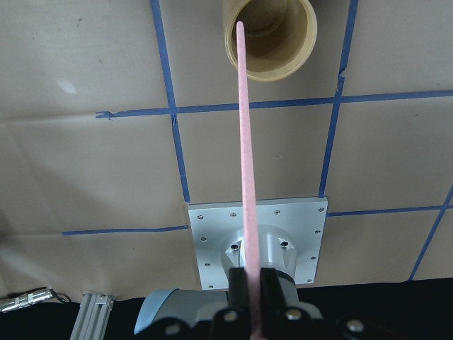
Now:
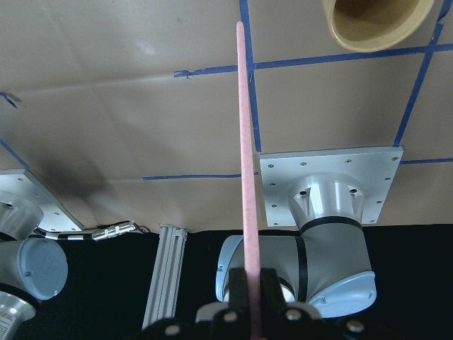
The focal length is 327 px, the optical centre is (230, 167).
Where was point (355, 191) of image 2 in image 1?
[286, 244]
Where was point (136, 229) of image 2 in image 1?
[54, 297]
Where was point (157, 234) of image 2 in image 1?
[78, 304]
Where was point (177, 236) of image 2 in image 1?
[100, 305]
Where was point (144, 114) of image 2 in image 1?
[63, 157]
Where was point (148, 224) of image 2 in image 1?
[68, 292]
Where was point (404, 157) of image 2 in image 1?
[330, 209]
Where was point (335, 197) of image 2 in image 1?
[266, 249]
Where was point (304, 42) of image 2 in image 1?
[222, 89]
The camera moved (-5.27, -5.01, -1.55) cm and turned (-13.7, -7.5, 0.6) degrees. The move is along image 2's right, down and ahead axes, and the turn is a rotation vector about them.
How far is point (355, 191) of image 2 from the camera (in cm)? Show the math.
In image 1: (286, 244)
Lens distortion: small
Without the rotation = (286, 244) rotated by (13.7, 7.5, -0.6) degrees = (330, 165)
Parallax in y = 165 - 191 = -26 px
Pixels from centre = 165 - 167 = -2 px
Depth = (focal length · move down - pixels from centre · move ahead) / parallax = (327 · (-5.01) - (-2) · (-1.55)) / (-26) = (-1638.27 - 3.1) / (-26) = -1641.37 / (-26) = 63.1 cm
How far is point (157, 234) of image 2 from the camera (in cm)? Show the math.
In image 1: (78, 304)
Lens distortion: small
Without the rotation = (78, 304) rotated by (13.7, 7.5, -0.6) degrees = (136, 216)
Parallax in x = 136 - 157 = -21 px
Pixels from centre = 136 - 230 = -94 px
Depth = (focal length · move right - pixels from centre · move ahead) / parallax = (327 · (-5.27) - (-94) · (-1.55)) / (-21) = (-1723.29 - 145.7) / (-21) = -1868.99 / (-21) = 89.0 cm
